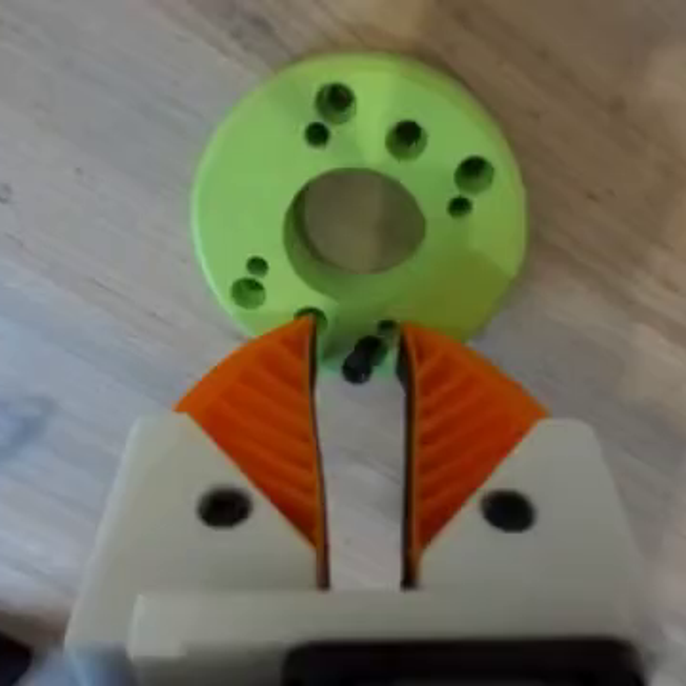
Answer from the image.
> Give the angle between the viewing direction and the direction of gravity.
30 degrees
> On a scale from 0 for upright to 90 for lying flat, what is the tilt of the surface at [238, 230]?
88 degrees
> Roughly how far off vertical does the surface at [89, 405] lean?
90 degrees
